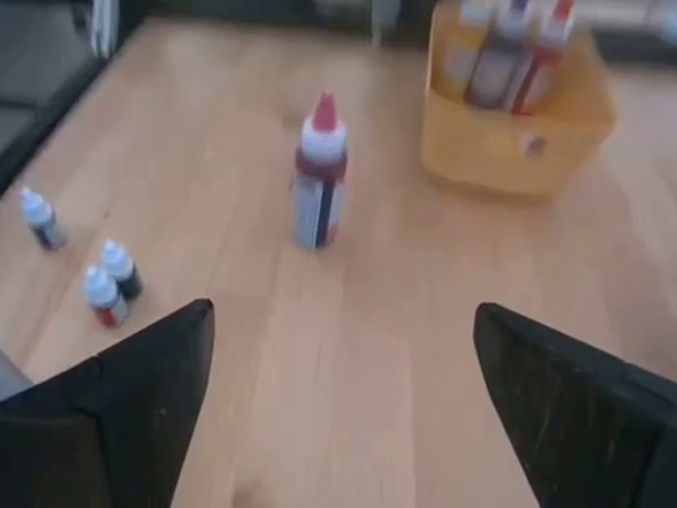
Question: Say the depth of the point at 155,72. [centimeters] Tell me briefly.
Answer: The distance between the lens and the point at 155,72 is 47.3 centimeters.

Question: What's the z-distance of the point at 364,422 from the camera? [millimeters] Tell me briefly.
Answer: The point at 364,422 lies at roughly 256 millimeters from the camera.

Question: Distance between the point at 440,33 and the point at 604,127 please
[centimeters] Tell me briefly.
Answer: The Euclidean distance from the point at 440,33 to the point at 604,127 measures 19.0 centimeters.

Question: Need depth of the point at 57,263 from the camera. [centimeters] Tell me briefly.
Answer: Seen from the camera, the point at 57,263 lies at a depth of 30.2 centimeters.

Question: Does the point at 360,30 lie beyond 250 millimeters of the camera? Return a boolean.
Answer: true

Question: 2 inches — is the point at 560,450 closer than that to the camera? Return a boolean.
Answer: false

